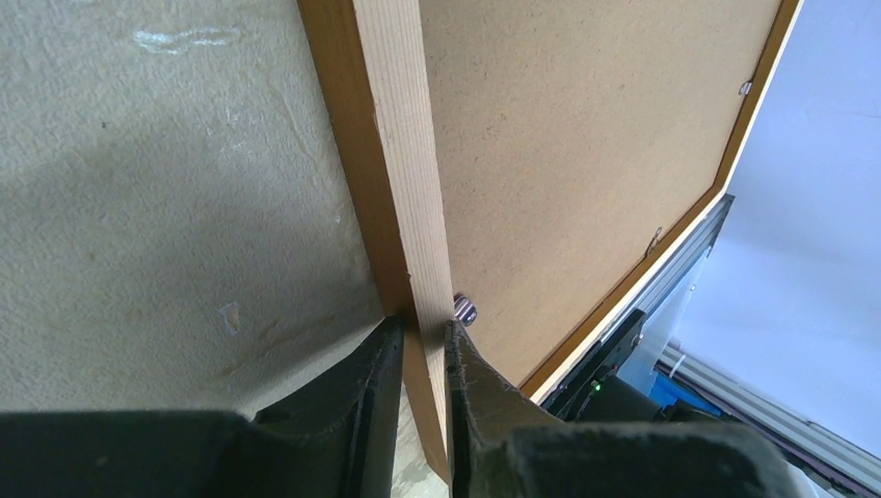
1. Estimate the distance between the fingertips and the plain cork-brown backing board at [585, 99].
10.7 cm
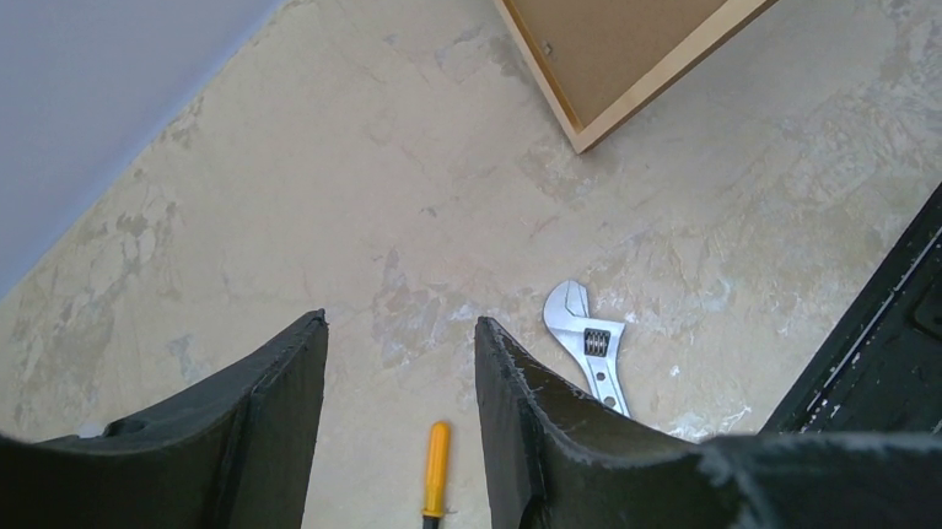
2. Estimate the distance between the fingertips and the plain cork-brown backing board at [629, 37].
33.7 cm
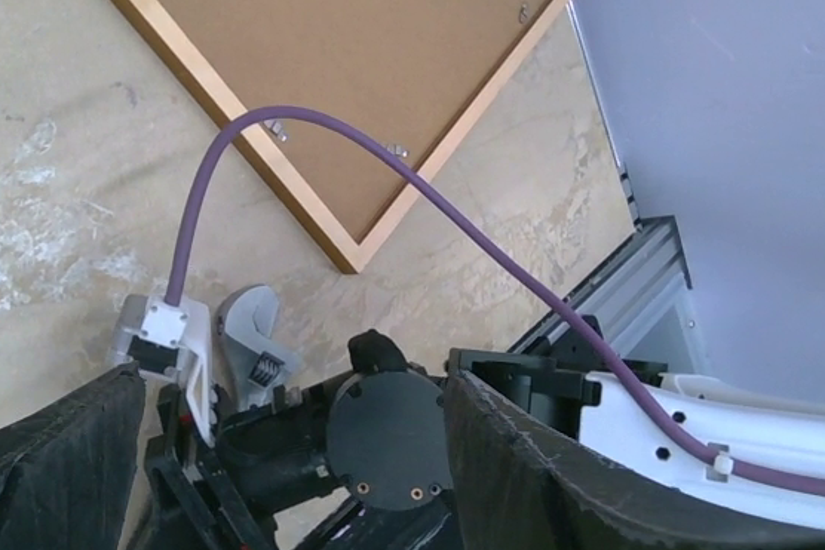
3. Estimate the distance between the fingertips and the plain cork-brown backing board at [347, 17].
41.3 cm
